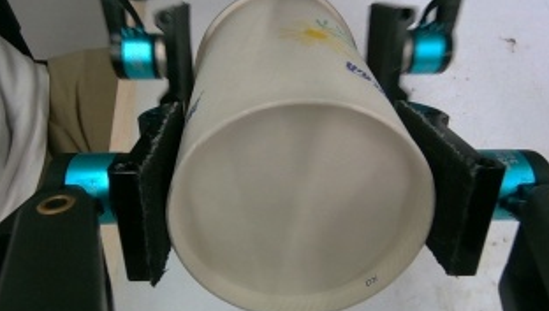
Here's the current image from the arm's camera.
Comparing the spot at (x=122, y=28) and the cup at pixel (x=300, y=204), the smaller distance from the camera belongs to the cup at pixel (x=300, y=204).
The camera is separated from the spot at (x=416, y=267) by 20.0 centimeters.
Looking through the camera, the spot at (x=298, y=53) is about 8.3 centimeters away.
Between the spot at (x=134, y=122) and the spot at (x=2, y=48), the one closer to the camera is the spot at (x=134, y=122).
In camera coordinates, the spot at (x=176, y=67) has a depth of 12.3 centimeters.
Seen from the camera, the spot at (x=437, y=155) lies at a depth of 8.3 centimeters.
